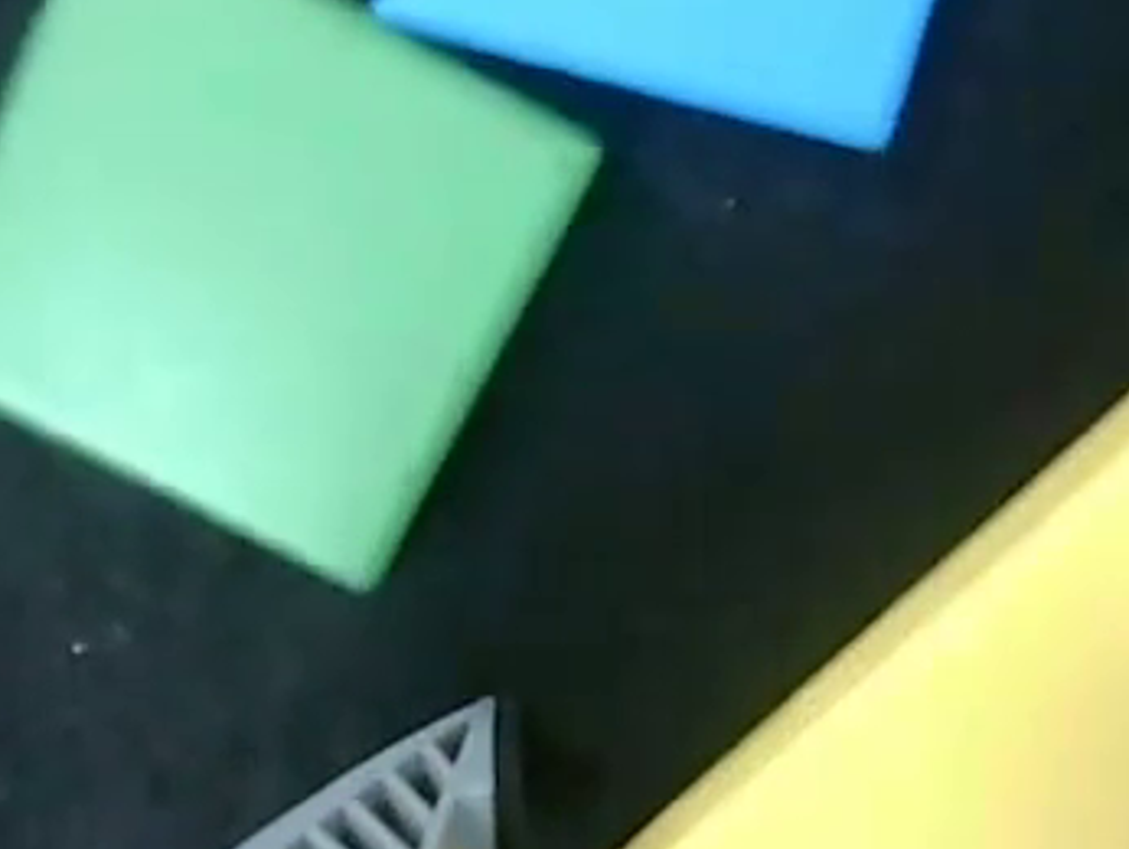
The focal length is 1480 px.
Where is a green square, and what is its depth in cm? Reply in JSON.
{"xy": [262, 230], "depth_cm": 9.5}
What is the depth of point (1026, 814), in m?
0.113
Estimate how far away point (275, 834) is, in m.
0.101
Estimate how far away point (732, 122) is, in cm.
10.1
